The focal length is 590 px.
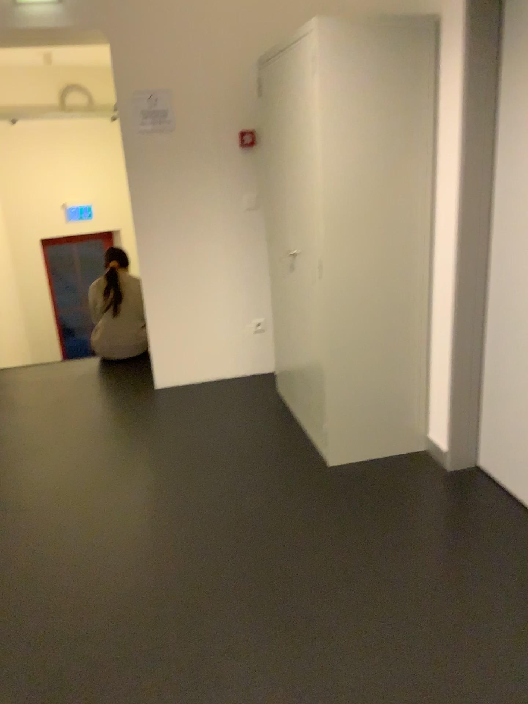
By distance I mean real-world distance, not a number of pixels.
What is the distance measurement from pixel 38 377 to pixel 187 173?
6.26 ft

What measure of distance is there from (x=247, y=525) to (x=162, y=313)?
1.74m

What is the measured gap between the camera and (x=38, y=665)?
69.6 inches

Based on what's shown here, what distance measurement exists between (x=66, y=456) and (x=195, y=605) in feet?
4.49

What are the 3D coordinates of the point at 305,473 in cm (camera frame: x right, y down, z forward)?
(20, 61, 276)

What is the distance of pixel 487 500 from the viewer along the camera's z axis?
2.45 meters

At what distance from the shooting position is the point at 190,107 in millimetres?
3434

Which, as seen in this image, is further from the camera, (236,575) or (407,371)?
(407,371)

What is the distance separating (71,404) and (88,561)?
1668 millimetres

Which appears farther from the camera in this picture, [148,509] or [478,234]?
[148,509]

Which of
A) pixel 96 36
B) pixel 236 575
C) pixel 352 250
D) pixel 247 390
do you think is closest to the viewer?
pixel 236 575

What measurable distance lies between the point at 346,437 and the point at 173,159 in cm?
194

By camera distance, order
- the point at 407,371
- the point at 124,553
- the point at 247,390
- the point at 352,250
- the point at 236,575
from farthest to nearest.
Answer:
the point at 247,390, the point at 407,371, the point at 352,250, the point at 124,553, the point at 236,575

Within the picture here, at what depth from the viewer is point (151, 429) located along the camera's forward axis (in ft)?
10.9

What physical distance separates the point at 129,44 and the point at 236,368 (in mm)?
2051

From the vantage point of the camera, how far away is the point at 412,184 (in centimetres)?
250

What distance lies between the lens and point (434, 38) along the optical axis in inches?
91.7

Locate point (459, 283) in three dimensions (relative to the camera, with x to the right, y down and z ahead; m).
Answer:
(0.81, -0.25, 2.42)

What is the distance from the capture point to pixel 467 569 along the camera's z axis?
206cm

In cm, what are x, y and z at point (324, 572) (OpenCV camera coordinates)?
(22, 81, 209)

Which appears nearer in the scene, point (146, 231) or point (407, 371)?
point (407, 371)

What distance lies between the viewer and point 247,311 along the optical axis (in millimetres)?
3885

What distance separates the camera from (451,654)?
1.73m
